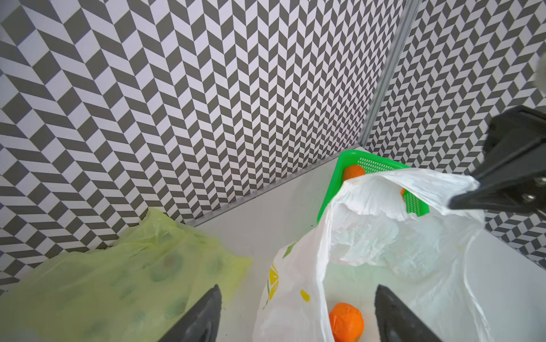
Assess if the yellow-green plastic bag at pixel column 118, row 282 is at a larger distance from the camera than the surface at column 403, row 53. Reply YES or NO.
NO
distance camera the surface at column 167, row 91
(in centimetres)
The surface at column 167, row 91 sits about 33.0 cm away.
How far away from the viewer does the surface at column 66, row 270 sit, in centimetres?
That's 36.7 cm.
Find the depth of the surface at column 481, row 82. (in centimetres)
Roughly 52.9 cm.
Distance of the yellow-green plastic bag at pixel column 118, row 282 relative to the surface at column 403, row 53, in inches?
38.2 in
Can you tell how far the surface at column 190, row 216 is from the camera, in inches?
About 20.3 in.
